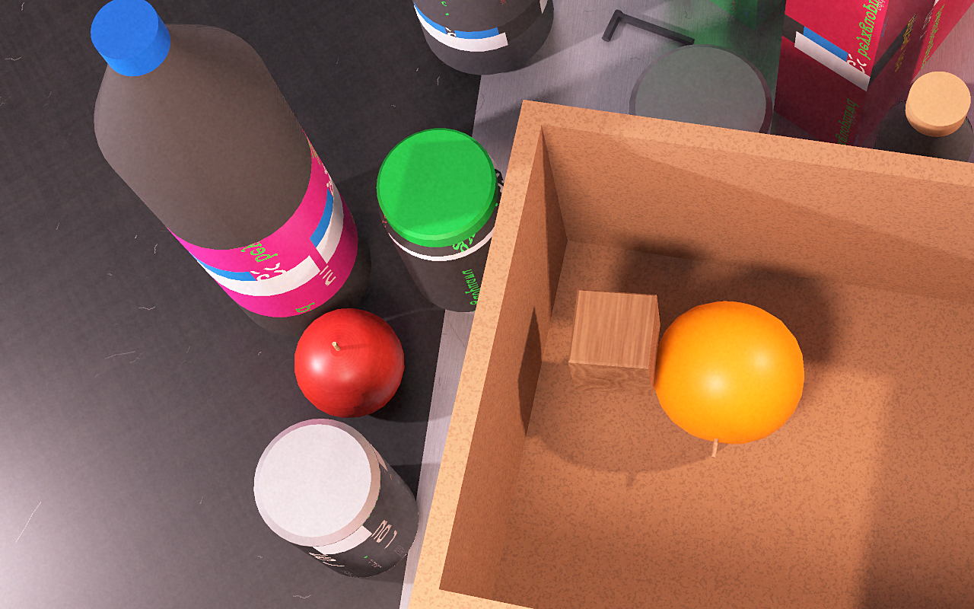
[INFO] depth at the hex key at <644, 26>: 95.5 cm.
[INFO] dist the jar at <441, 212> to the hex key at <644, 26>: 23.3 cm.
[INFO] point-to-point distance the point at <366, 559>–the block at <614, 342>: 17.9 cm.
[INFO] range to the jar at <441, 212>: 80.2 cm.
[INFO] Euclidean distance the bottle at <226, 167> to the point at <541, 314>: 23.2 cm.
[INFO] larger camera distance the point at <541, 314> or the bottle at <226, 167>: The point at <541, 314>.
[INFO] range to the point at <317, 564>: 88.1 cm.
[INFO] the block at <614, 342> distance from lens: 79.5 cm.
